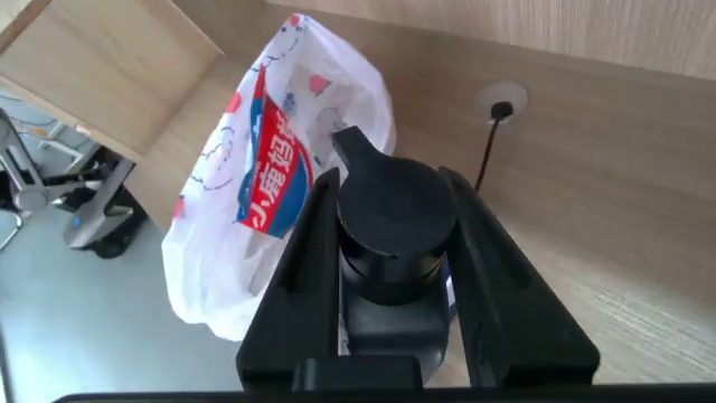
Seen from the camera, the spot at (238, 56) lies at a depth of 0.75m.
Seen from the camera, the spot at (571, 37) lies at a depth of 0.39m.
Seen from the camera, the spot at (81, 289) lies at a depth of 1.79m.
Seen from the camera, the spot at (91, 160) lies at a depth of 1.84m.
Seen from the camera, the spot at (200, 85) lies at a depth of 0.76m.
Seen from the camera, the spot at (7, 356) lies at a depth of 1.78m.
